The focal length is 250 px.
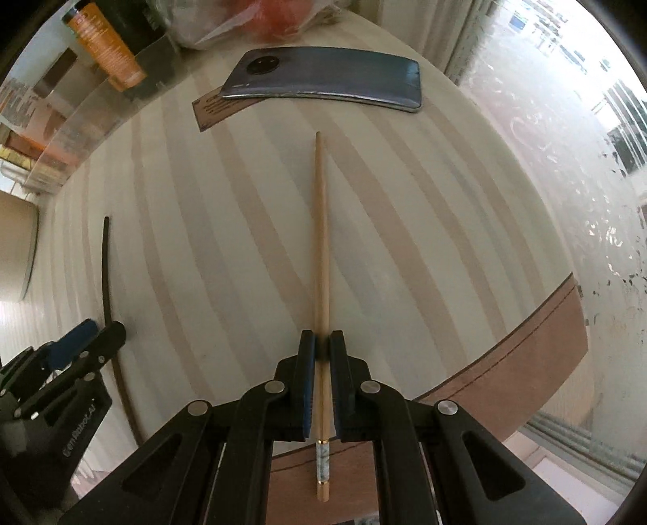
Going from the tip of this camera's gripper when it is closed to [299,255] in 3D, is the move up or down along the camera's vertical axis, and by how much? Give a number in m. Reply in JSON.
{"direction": "up", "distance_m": 0.045}

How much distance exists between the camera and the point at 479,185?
116 mm

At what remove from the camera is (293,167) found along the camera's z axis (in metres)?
0.12

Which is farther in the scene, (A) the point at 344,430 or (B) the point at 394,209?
(B) the point at 394,209

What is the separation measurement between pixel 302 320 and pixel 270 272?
27 mm

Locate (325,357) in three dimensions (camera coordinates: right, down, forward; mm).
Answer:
(0, 36, 104)

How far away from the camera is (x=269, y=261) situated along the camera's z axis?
11.4 cm

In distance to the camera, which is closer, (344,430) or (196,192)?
(344,430)

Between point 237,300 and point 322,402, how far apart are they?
0.06 metres

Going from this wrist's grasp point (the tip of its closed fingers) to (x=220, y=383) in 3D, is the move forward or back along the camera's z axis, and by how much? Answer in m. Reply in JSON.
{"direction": "back", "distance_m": 0.025}

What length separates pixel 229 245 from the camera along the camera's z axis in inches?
4.53

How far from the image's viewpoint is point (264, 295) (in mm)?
112

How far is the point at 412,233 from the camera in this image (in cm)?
11.3

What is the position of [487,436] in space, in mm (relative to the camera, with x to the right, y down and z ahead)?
(48, 48, 49)

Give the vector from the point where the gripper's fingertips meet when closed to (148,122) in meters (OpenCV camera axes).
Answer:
(-0.142, -0.158, 0.002)

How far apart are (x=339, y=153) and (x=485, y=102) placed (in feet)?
0.79

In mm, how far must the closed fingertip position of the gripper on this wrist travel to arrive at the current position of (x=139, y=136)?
205

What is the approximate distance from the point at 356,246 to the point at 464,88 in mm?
268

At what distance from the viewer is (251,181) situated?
0.12 meters

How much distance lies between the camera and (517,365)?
3.92 inches

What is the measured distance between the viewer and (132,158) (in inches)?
4.97

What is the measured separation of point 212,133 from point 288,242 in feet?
0.30

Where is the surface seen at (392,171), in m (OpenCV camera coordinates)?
(0.035, -0.053, 0.118)

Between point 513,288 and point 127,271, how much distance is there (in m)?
0.22
